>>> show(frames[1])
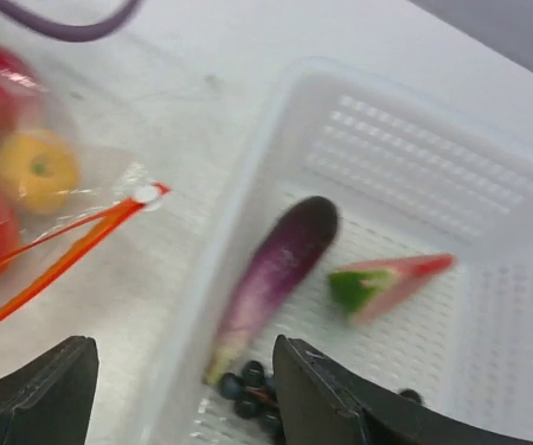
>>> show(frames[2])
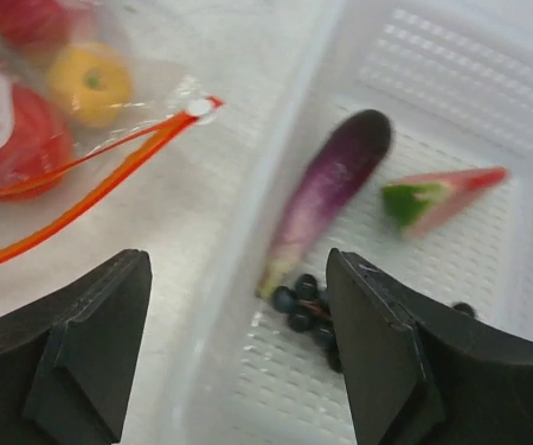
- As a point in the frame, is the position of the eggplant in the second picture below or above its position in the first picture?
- above
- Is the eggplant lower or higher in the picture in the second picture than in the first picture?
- higher
